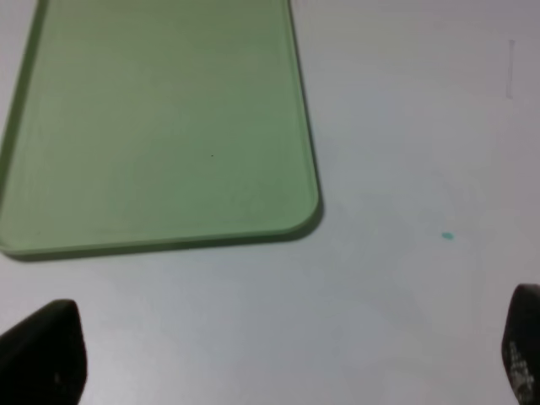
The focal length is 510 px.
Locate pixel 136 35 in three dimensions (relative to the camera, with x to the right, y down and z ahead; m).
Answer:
(-0.136, -0.170, 0.531)

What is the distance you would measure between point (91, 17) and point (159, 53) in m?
0.096

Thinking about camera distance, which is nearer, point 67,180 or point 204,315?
point 204,315

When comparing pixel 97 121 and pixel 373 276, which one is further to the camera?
pixel 97 121

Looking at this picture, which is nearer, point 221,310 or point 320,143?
point 221,310

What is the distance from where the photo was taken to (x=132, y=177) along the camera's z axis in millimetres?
432

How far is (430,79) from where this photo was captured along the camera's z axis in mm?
496

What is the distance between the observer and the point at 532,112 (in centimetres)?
47.1

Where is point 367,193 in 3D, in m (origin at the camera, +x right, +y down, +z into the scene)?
(0.082, -0.006, 0.425)

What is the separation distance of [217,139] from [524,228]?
26.2 centimetres

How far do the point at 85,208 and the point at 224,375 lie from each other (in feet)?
0.578

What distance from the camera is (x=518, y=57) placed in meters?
0.512

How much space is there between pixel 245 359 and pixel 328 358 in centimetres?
5.7

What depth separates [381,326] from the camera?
0.363 metres

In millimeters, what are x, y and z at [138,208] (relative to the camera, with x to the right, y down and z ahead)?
(-105, 6, 415)

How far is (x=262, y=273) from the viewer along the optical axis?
0.386m

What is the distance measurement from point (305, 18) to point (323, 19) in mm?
20

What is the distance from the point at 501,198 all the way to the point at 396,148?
0.308 ft

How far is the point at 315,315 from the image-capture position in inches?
14.48

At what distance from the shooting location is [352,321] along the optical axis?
0.365 meters

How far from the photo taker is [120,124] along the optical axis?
0.465m
